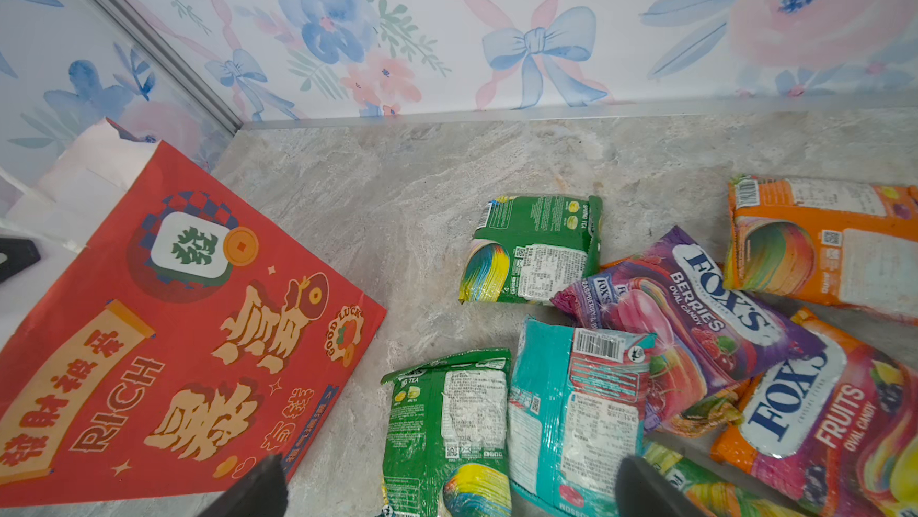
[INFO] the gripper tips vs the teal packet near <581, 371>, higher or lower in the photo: lower
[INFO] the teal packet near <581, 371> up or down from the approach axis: down
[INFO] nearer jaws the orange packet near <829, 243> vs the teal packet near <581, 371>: teal packet
